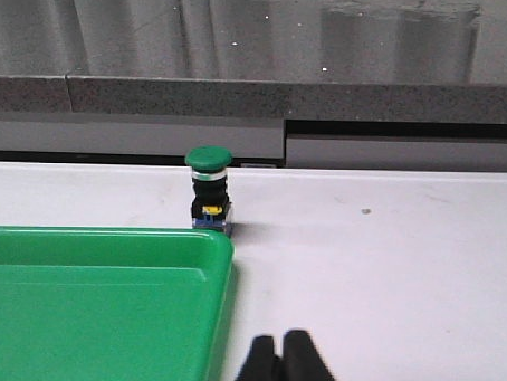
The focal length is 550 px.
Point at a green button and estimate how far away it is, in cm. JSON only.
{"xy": [204, 159], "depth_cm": 43.6}
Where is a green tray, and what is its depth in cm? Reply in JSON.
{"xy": [73, 341], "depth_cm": 36.8}
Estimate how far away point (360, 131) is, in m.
0.59
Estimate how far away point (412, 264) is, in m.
0.44
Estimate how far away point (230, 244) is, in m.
0.43
